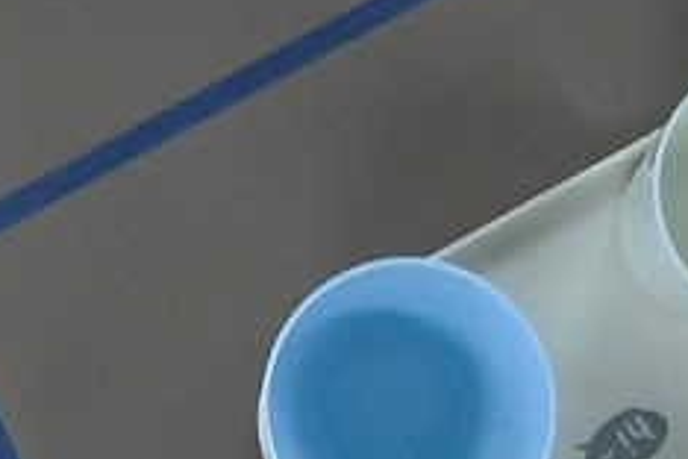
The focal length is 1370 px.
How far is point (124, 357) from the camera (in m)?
0.450
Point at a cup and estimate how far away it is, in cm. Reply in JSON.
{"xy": [407, 386], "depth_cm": 44.0}
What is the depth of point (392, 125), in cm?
45.9
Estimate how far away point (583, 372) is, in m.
0.440
